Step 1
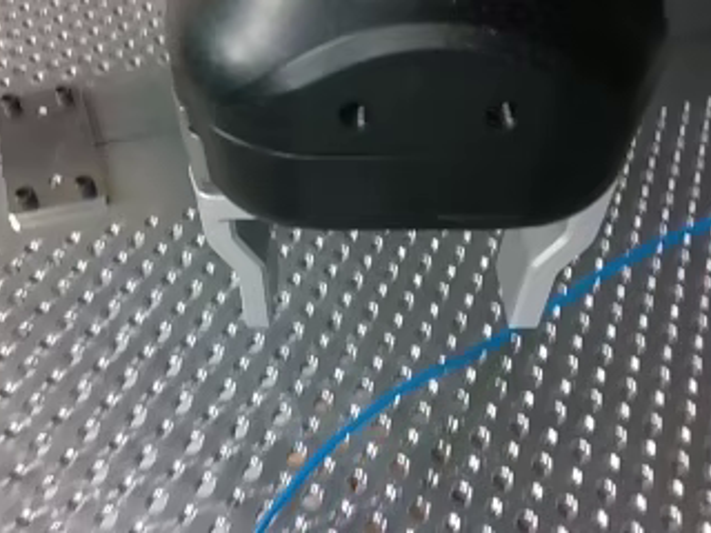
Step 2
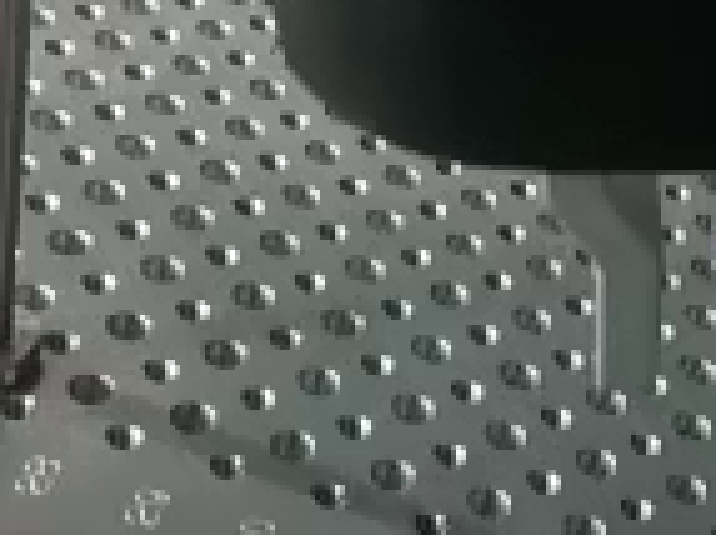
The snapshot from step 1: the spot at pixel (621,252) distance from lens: 378 mm
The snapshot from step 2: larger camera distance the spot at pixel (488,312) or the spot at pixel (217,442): the spot at pixel (488,312)
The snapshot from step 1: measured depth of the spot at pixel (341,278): 349 mm
